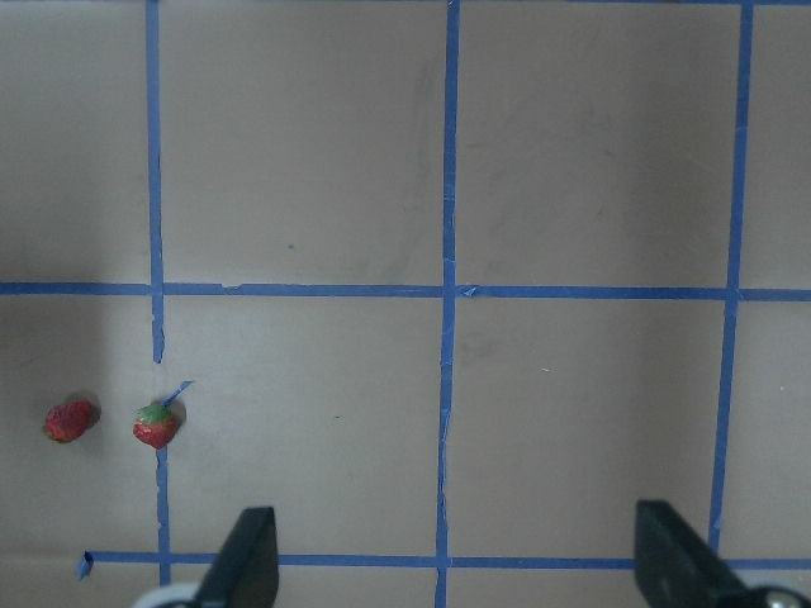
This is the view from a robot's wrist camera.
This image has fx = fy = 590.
From the viewpoint of this photo, the red strawberry @ [69, 421] is forty-eight centimetres away.
For the fingers to line up with the red strawberry @ [69, 421], the hand should shift twenty-nine centimetres to the left.
